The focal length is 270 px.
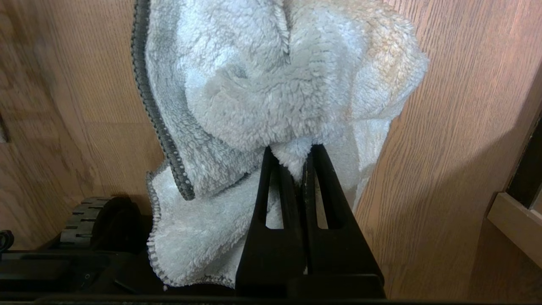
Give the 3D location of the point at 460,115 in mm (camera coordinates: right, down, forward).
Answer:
(322, -58, 448)

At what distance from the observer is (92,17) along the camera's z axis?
1.331ft

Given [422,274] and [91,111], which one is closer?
[91,111]

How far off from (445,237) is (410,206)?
0.124 meters

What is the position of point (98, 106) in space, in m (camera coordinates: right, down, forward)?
(-0.287, -0.073, 0.460)

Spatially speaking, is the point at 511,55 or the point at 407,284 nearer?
the point at 511,55

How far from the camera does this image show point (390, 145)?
470 mm

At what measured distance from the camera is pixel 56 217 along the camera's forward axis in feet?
1.840

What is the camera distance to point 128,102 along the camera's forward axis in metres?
0.455

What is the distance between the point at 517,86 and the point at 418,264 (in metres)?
0.391

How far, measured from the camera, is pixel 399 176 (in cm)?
49.3

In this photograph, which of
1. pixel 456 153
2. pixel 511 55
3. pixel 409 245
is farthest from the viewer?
pixel 409 245

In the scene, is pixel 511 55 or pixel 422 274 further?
pixel 422 274

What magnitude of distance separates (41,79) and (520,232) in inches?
33.29

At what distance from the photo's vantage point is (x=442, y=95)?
0.434m

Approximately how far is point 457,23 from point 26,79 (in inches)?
26.89

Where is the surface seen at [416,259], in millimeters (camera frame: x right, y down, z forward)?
(322, 238, 578)

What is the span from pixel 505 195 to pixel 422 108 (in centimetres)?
25.5

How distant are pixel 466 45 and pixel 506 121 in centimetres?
16.0

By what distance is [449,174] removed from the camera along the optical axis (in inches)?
19.38

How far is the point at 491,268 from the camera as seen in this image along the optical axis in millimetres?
590

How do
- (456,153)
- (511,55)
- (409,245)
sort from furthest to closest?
(409,245) > (456,153) > (511,55)

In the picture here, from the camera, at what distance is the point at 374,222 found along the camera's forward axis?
534 millimetres
